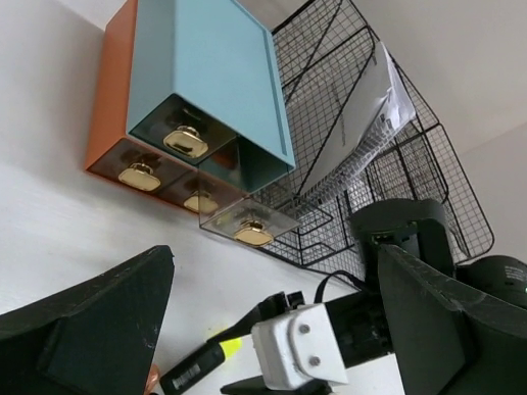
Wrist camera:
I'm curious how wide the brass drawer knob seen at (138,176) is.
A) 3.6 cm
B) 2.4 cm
A
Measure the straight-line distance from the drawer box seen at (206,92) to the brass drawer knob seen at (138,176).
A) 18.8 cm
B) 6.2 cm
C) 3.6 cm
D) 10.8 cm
D
